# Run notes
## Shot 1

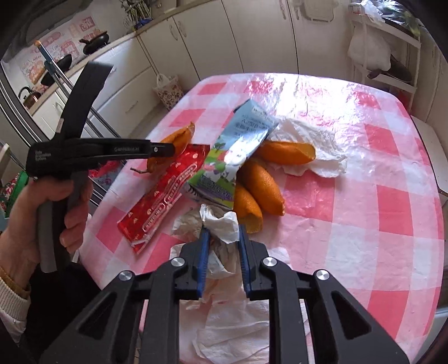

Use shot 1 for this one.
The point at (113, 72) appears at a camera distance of 82.0 cm.
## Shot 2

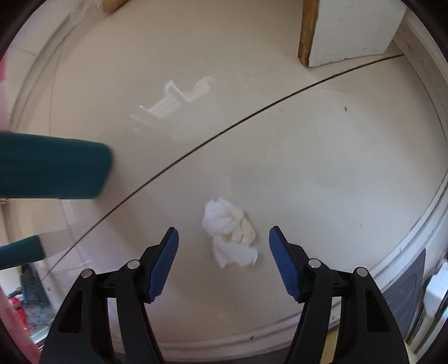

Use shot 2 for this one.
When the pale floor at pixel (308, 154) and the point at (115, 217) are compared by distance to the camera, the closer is the pale floor at pixel (308, 154).
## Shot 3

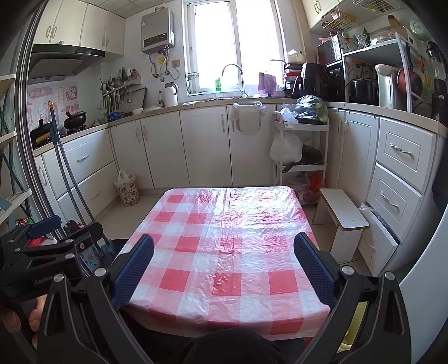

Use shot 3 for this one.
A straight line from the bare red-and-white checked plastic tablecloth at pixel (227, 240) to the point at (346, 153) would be 92.4 cm long.
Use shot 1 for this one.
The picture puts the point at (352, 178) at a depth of 15.1 cm.
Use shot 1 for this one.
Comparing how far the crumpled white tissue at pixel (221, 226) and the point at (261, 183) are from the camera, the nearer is the crumpled white tissue at pixel (221, 226).
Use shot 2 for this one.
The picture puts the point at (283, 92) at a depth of 12.1 cm.
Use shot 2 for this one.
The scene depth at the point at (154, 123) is 14.0 cm.
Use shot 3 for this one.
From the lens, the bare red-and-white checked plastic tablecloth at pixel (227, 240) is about 41.9 cm away.
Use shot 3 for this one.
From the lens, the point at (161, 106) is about 158.4 cm away.
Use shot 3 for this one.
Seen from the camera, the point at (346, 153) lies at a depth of 84.3 cm.
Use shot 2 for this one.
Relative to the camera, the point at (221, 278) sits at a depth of 14.0 cm.
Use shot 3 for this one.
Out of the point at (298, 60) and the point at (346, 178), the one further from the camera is the point at (298, 60).
